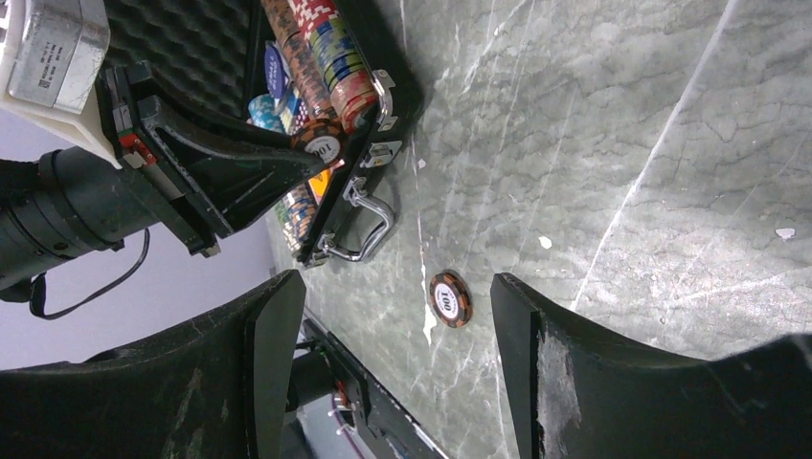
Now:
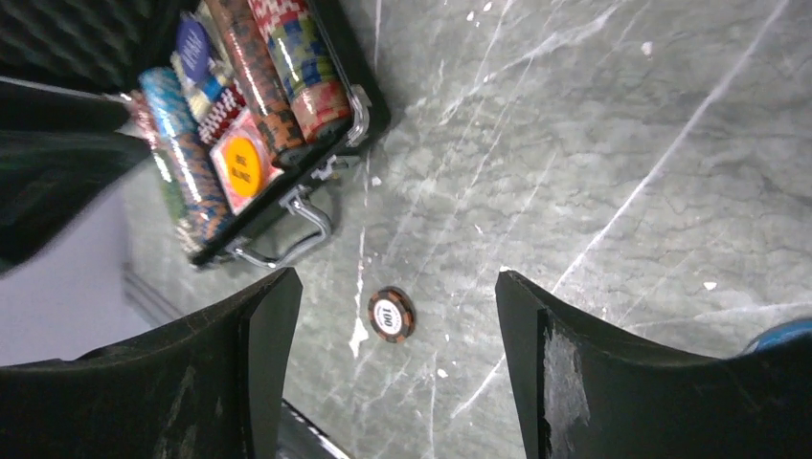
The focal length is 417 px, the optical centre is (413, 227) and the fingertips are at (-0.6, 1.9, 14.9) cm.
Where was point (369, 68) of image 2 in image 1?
[400, 52]
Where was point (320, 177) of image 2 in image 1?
[366, 166]
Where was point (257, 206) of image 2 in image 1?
[327, 201]
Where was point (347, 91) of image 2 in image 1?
[370, 77]
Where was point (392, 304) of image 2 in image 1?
[448, 287]
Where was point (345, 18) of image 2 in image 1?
[375, 8]
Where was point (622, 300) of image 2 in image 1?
[674, 264]
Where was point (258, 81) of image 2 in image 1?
[309, 85]
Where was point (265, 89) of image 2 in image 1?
[315, 91]
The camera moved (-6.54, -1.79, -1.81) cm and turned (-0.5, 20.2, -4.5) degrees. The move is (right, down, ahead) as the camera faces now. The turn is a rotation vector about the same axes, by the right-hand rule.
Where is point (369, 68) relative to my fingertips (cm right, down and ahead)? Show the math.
Same point in image 1: (400, 52)
Lens distortion: small
Without the rotation = (400, 52) rotated by (0.5, -20.2, 4.5) degrees = (260, 28)
Disparity in x = 260 - 369 = -109 px
Pixels from centre = 260 - 413 = -153 px
Depth = (focal length * move right - pixels from centre * move ahead) / disparity = (417 * (-6.54) - (-153) * (-1.81)) / (-109) = (-2727.18 - 276.93) / (-109) = -3004.11 / (-109) = 27.6 cm
Right of the camera = (x - centre x) * depth / focal length = (369 - 413) * 27.6 / 417 = -2.9 cm
Down from the camera = (y - centre y) * depth / focal length = (68 - 227) * 27.6 / 417 = -10.5 cm
Offset = (right, down, depth) - fingertips = (-2.9, -10.5, 27.6) - (-0.6, 1.9, 14.9) = (-2.3, -12.4, 12.7) cm
Is that point where the fingertips would close? no
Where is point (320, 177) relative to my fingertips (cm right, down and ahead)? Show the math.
Same point in image 1: (366, 166)
Lens distortion: small
Without the rotation = (366, 166) rotated by (0.5, -20.2, 4.5) degrees = (210, 145)
Disparity in x = 210 - 320 = -110 px
Pixels from centre = 210 - 413 = -203 px
Depth = (focal length * move right - pixels from centre * move ahead) / disparity = (417 * (-6.54) - (-203) * (-1.81)) / (-110) = (-2727.18 - 367.43) / (-110) = -3094.61 / (-110) = 28.1 cm
Right of the camera = (x - centre x) * depth / focal length = (320 - 413) * 28.1 / 417 = -6.3 cm
Down from the camera = (y - centre y) * depth / focal length = (177 - 227) * 28.1 / 417 = -3.4 cm
Offset = (right, down, depth) - fingertips = (-6.3, -3.4, 28.1) - (-0.6, 1.9, 14.9) = (-5.7, -5.3, 13.2) cm
Is that point where the fingertips would close? no
